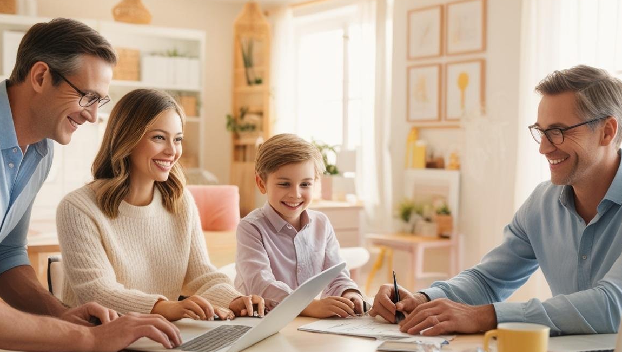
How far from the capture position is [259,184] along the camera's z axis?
8.12ft

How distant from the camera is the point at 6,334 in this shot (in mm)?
1369

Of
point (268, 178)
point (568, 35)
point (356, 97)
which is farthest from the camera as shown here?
point (356, 97)

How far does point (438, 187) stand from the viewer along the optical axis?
231 inches

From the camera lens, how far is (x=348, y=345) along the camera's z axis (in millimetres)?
1556

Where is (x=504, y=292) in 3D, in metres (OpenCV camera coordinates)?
(0.53, 0.32, 2.13)

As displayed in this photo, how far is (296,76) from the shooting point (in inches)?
305

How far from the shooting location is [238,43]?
26.5 feet

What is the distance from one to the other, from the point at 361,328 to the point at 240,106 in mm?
6590

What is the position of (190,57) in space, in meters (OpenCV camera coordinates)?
(-1.17, -1.14, 7.49)

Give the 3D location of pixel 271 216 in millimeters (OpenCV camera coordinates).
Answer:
(-120, 123, 2339)

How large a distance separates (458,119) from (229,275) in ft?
11.6

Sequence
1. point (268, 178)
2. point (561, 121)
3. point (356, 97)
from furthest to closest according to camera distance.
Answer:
point (356, 97) > point (268, 178) > point (561, 121)

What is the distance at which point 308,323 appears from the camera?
5.95ft

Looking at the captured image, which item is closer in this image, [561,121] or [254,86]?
[561,121]

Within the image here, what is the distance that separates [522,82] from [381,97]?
59.2 inches

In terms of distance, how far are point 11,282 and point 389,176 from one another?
15.1 feet

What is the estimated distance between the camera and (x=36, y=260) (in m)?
3.44

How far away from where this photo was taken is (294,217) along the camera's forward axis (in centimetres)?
234

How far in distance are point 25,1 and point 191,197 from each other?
16.7 feet

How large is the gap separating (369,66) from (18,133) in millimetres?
4992

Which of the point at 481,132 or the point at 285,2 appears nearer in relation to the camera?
the point at 481,132
